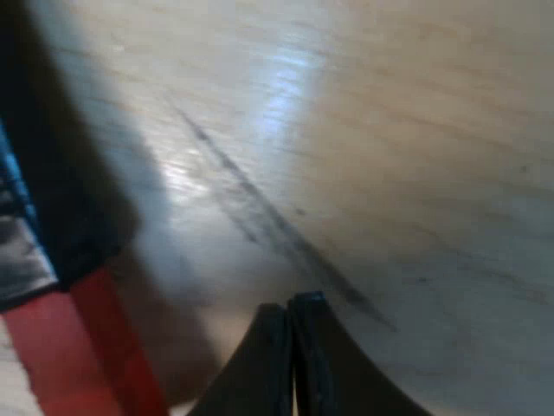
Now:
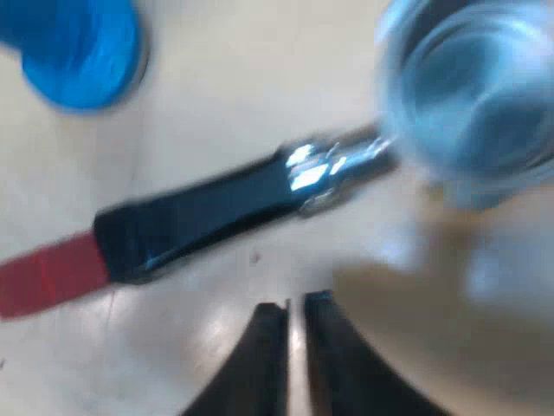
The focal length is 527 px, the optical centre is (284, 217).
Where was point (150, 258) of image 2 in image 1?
out of view
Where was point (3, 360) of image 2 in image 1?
out of view
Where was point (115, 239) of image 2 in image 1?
out of view
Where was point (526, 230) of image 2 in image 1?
out of view
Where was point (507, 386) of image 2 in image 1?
out of view
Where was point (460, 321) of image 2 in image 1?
out of view
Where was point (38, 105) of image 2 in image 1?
out of view
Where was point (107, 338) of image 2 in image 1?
out of view
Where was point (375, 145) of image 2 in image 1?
out of view
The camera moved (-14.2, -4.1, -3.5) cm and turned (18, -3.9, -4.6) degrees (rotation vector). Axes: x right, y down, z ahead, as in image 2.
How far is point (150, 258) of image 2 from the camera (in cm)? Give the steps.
In image 1: out of view, so can't triangulate
Depth ≈ 17.5 cm
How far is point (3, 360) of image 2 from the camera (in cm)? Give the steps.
In image 1: out of view, so can't triangulate
Depth ≈ 22.0 cm
